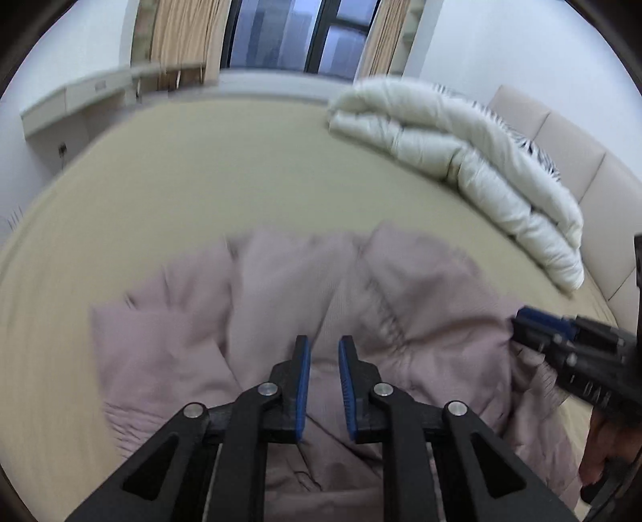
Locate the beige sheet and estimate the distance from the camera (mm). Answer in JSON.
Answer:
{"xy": [201, 169], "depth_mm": 404}

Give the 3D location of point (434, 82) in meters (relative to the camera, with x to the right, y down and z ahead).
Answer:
(0.926, -1.603, 1.391)

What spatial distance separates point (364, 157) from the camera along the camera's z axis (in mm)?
600

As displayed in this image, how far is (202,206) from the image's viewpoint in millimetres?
328

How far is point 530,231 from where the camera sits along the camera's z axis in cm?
43.7

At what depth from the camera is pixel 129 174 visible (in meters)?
0.36

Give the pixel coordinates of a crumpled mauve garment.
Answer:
(281, 305)

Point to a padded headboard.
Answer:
(570, 161)

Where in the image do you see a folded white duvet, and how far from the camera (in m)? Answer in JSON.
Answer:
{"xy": [462, 161], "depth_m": 0.509}

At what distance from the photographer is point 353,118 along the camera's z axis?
652 mm

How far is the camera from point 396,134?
0.60 metres

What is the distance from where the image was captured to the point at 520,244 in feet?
1.58

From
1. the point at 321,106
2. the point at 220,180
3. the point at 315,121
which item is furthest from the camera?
the point at 321,106

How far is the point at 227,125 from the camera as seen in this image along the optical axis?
0.61 meters

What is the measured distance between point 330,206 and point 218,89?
1.90 m

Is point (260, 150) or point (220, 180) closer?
point (220, 180)

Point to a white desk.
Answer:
[80, 100]

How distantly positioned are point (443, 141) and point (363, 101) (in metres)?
0.28

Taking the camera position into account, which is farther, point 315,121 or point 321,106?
point 321,106

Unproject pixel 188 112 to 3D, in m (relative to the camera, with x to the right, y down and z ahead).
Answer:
(-0.518, -0.644, 0.693)

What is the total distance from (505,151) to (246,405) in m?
0.70

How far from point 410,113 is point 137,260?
717 millimetres
